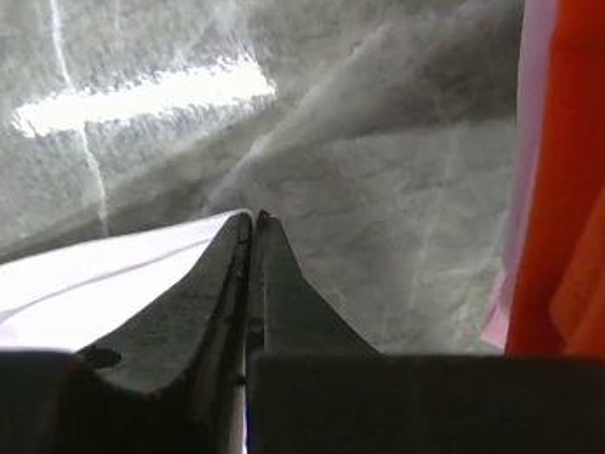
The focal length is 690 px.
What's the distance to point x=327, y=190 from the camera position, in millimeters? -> Approximately 175 millimeters
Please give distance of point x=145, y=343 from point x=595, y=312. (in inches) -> Approximately 2.0 inches
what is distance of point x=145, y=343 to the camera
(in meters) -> Approximately 0.082 meters
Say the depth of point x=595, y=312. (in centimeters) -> Approximately 8.0 centimeters
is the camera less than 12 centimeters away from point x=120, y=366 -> Yes
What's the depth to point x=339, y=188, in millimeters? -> Approximately 174 millimeters
